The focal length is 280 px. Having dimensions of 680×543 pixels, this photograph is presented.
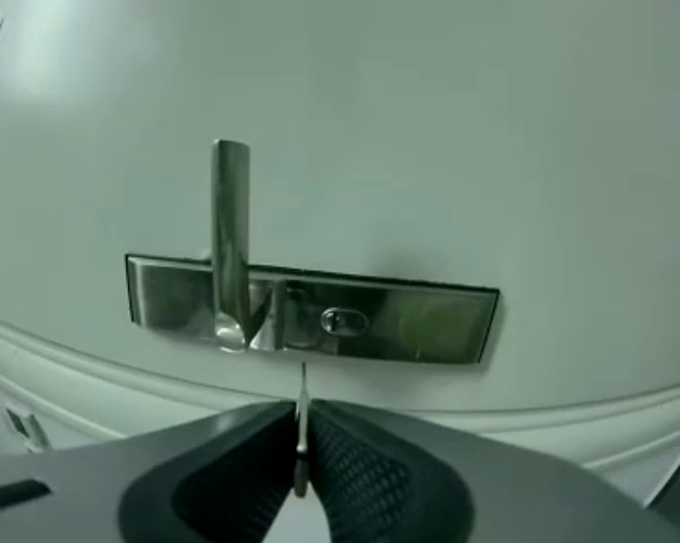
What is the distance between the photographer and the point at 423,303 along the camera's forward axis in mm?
224

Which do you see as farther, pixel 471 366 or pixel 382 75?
pixel 471 366

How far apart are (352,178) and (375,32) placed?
0.119m

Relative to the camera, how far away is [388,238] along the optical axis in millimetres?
217

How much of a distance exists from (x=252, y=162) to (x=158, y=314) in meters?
0.162

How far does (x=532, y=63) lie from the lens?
0.594 ft

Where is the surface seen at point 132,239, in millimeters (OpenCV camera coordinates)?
(-190, -29, 214)

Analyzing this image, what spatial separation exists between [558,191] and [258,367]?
0.311 metres

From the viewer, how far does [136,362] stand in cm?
24.7

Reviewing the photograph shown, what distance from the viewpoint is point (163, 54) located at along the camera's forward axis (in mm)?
174

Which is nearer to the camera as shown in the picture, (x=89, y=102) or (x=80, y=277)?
(x=89, y=102)

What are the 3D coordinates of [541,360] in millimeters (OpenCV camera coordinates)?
(206, 89, 251)

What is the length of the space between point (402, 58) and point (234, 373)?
1.017 feet

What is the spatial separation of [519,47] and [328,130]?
0.181 m

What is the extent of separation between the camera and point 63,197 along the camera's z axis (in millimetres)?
201

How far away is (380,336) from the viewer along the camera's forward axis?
0.230m

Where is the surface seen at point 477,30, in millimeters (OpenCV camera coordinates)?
(117, -192, 175)

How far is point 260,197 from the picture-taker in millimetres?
207

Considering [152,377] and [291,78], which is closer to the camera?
[291,78]

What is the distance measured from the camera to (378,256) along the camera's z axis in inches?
8.69

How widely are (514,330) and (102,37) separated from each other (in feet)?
1.589
